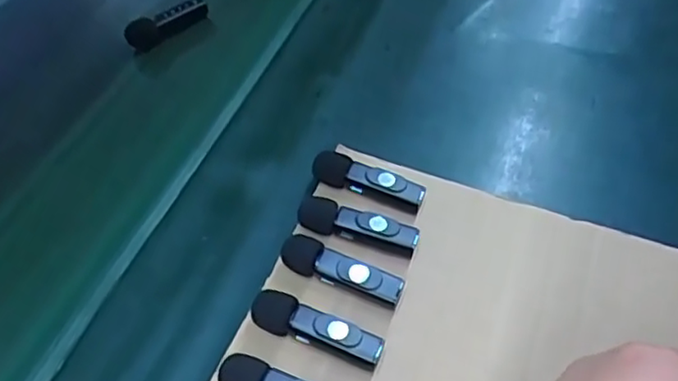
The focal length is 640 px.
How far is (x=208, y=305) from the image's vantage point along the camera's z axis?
1.071 feet

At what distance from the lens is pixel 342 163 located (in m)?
0.36

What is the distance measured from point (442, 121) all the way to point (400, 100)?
33mm

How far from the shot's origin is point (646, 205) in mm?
360

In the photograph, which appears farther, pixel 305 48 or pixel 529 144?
pixel 305 48

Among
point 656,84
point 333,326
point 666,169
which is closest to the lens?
point 333,326

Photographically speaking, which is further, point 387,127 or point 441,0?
point 441,0

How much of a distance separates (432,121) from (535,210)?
0.09m

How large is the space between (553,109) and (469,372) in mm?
196

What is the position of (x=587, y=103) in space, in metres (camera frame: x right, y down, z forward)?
(0.166, -0.058, 0.421)

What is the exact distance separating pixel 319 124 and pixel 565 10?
22.3cm

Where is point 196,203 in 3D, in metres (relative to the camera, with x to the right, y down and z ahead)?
(-0.083, 0.007, 0.376)

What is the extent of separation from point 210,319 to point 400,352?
0.10 metres

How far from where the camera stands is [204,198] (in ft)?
1.24

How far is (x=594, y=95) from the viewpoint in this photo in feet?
1.40

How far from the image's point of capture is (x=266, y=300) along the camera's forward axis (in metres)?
0.32

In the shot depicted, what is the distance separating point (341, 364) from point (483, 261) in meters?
0.10

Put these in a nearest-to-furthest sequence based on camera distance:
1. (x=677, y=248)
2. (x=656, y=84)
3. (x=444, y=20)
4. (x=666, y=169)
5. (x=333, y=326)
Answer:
(x=333, y=326)
(x=677, y=248)
(x=666, y=169)
(x=656, y=84)
(x=444, y=20)

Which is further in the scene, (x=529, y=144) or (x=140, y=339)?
(x=529, y=144)

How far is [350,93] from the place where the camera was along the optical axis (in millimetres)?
422

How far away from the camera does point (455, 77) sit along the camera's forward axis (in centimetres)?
43.7

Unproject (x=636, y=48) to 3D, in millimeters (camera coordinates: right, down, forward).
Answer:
(216, -103, 454)

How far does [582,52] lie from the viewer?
46.0 centimetres
